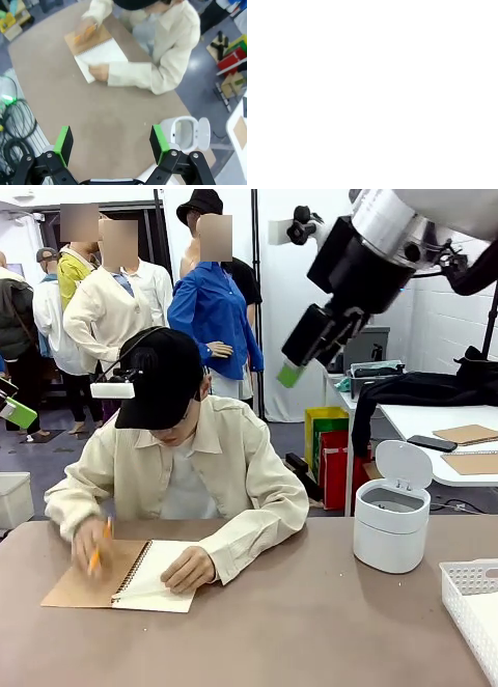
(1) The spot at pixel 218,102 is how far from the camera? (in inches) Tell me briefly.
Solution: Approximately 66.7 in.
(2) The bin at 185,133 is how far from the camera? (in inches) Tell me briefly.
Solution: Approximately 21.9 in.
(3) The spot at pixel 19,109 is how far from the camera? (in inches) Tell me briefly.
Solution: Approximately 25.1 in.
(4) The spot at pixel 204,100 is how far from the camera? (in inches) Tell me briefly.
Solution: Approximately 65.5 in.
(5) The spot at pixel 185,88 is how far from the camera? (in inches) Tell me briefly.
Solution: Approximately 65.2 in.
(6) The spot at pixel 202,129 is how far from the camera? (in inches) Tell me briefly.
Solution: Approximately 17.2 in.
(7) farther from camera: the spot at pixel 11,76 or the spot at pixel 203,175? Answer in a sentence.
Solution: The spot at pixel 11,76 is more distant.
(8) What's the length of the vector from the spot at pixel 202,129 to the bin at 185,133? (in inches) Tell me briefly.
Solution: Straight line: 5.0 in.
